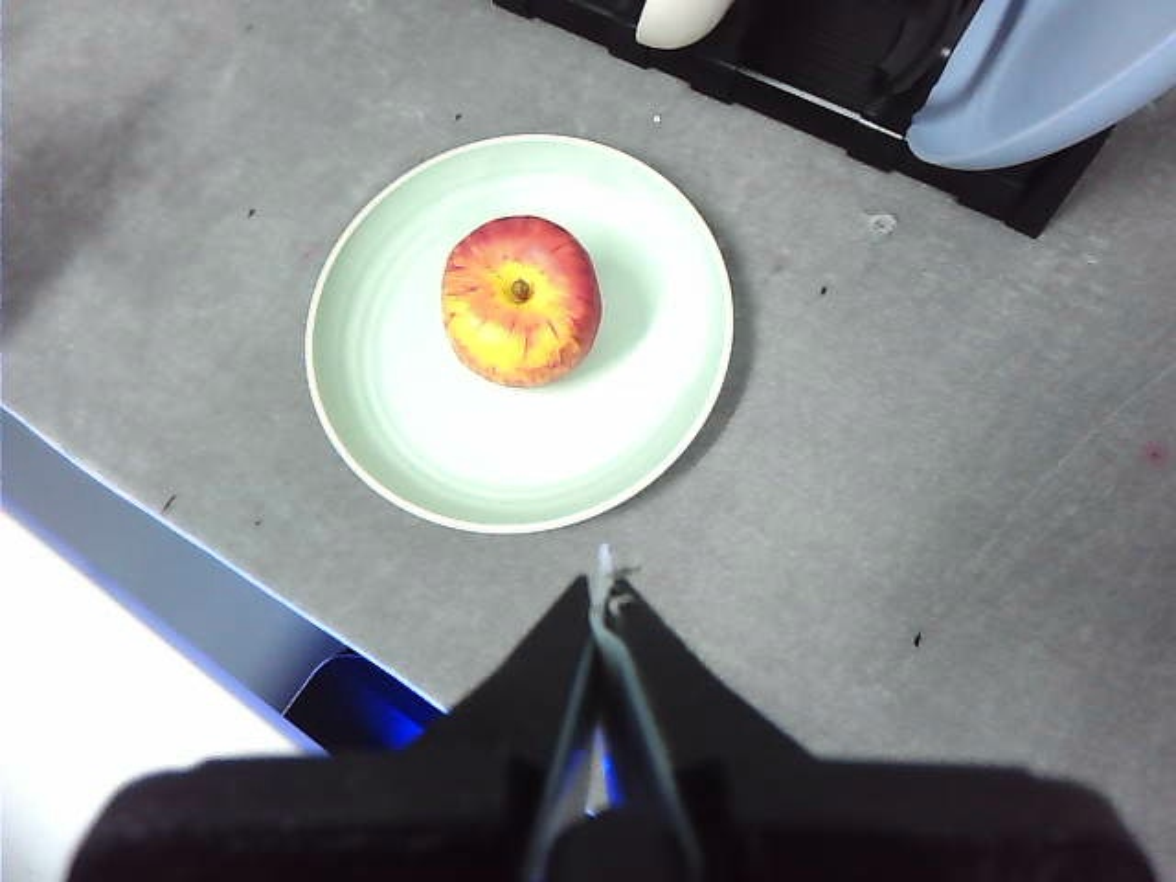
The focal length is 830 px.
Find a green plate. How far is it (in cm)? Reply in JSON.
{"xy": [443, 443], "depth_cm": 39.2}
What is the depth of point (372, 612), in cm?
37.7
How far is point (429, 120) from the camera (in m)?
0.45
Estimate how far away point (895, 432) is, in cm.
37.6
